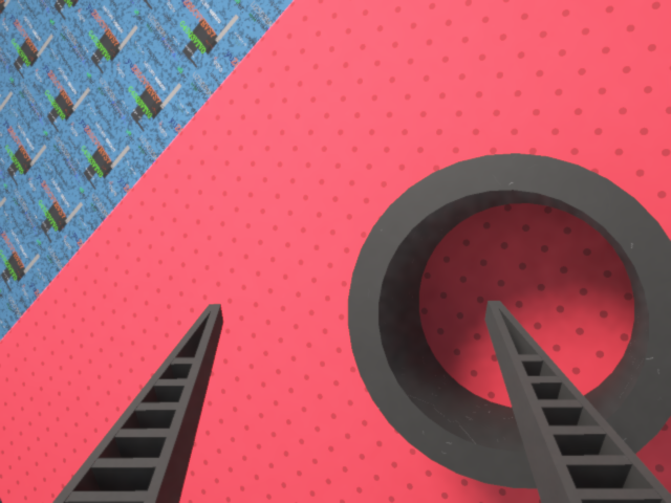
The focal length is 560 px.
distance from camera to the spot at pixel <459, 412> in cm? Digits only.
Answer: 18.8
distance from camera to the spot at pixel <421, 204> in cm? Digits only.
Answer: 17.3
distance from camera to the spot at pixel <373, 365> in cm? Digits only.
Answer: 17.9
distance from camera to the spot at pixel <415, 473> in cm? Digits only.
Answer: 22.3
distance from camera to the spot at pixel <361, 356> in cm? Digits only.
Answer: 18.1
